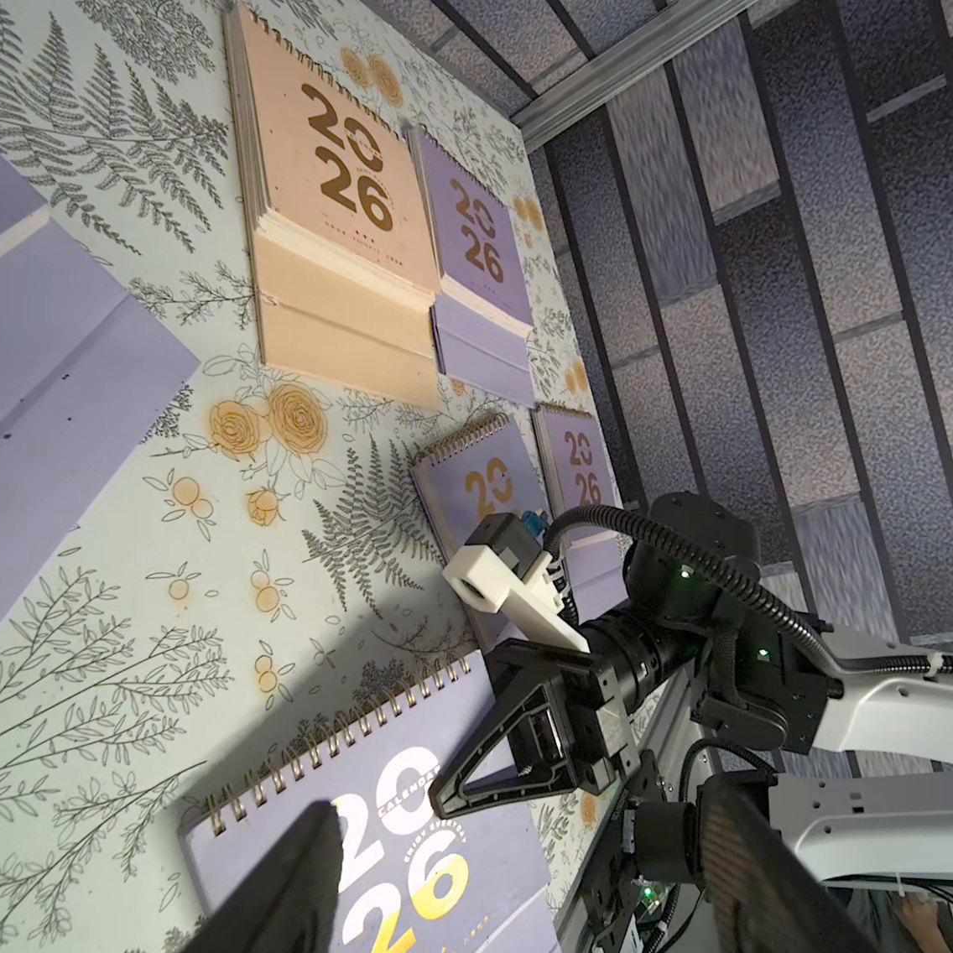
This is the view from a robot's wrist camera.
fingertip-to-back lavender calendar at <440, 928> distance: 269 mm
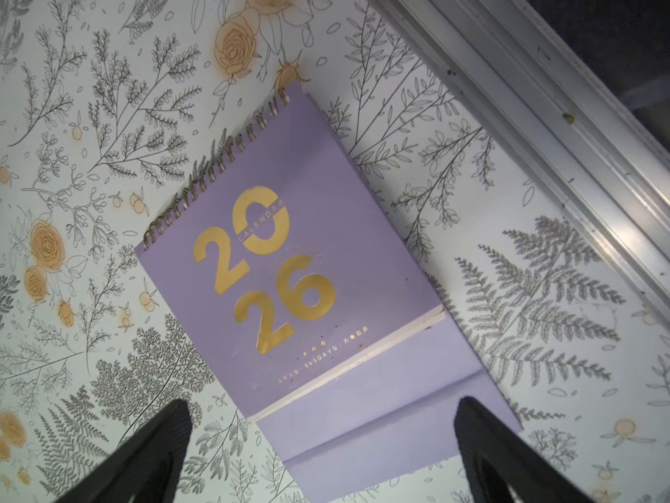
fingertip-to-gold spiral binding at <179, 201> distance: 151 mm
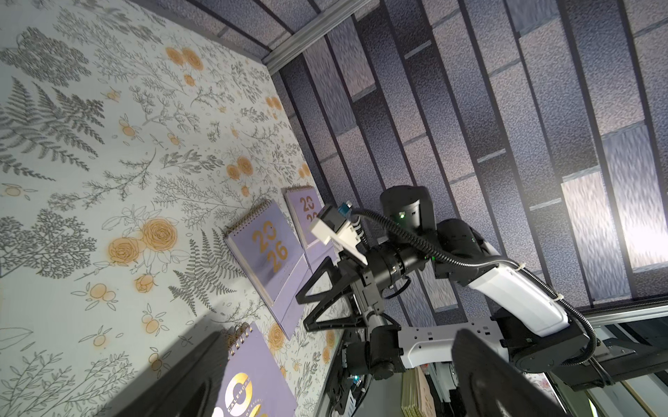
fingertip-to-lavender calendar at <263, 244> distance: 363 mm
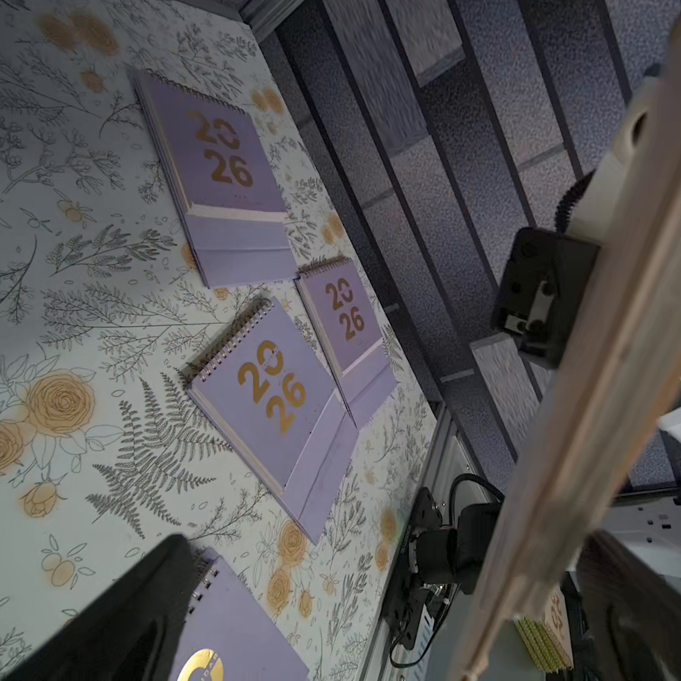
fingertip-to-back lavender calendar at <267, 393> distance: 340 mm
